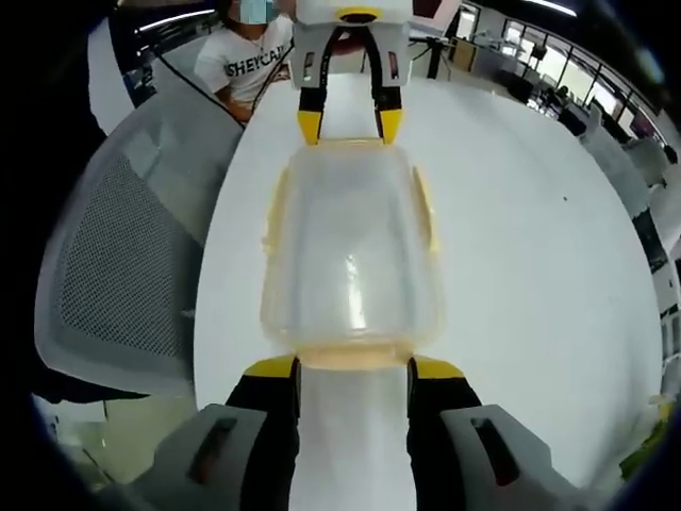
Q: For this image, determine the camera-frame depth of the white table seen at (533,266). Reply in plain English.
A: 8.5 in from the camera.
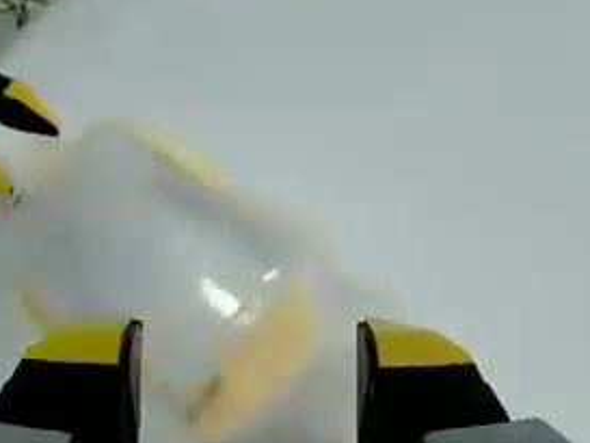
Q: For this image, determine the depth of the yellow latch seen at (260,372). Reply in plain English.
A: 9.1 in from the camera.
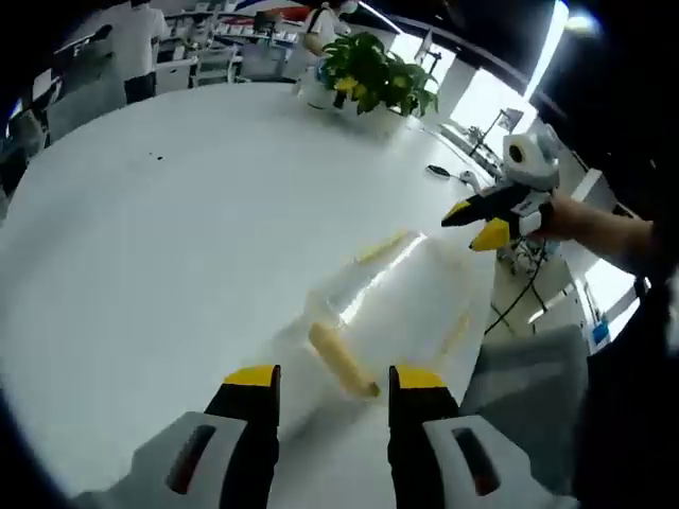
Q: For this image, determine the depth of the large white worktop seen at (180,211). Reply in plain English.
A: 9.2 in from the camera.
